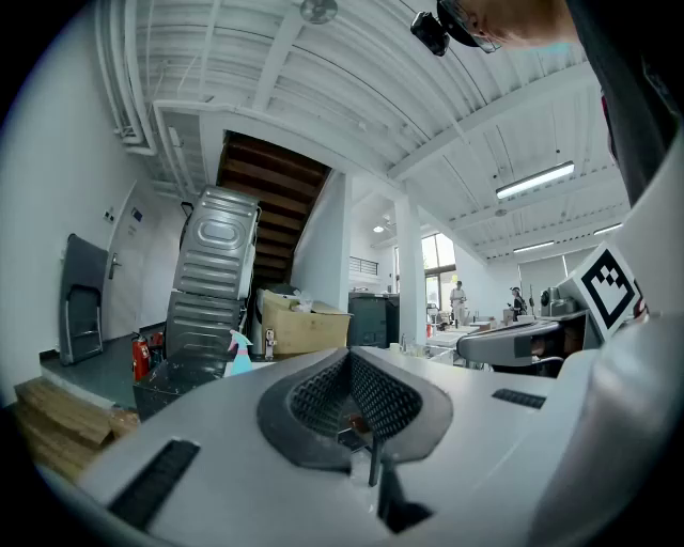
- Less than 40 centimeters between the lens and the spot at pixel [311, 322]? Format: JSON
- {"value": false}
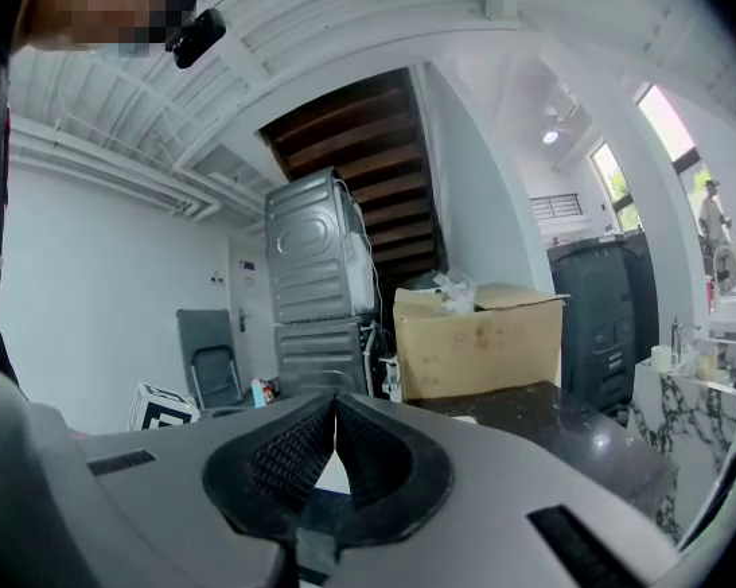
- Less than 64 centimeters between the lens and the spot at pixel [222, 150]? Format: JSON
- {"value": false}
